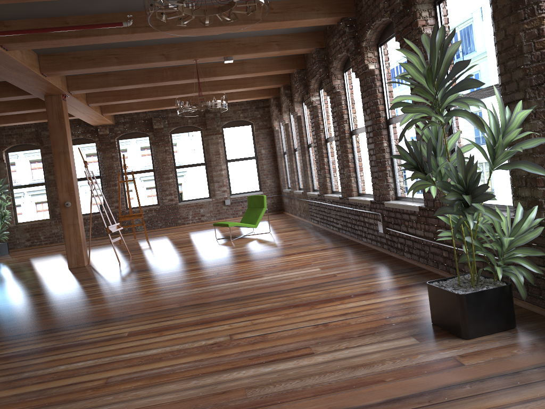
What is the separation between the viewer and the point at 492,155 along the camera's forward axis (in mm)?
3070

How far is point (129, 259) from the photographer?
8622 mm

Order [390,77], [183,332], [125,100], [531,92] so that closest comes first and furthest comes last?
[531,92] → [183,332] → [390,77] → [125,100]

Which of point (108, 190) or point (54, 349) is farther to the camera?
point (108, 190)

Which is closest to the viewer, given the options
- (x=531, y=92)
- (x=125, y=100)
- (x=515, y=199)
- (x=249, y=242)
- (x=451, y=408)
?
(x=451, y=408)

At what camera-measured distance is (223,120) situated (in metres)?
13.6

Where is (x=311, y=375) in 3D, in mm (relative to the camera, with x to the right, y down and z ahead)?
(237, 1183, 2891)

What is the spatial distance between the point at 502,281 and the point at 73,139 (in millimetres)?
12274

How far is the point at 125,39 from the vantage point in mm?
5870

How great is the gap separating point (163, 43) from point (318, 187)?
4527mm

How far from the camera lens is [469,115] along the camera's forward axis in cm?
300

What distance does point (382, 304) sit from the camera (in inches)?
161

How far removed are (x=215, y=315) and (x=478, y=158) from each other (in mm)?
2795

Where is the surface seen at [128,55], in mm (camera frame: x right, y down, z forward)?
(-2166, -1911, 7095)

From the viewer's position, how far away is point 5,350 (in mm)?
4181

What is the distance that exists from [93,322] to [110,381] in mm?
1652

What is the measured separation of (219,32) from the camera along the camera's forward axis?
11.3ft

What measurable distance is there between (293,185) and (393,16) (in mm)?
7340

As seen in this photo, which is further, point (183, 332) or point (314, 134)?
point (314, 134)

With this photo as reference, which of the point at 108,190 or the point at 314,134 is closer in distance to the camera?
the point at 314,134

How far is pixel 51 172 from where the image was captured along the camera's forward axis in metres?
12.9

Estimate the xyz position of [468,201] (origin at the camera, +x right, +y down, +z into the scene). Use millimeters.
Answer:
(1219, 117, 2930)

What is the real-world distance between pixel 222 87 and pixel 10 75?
175 inches
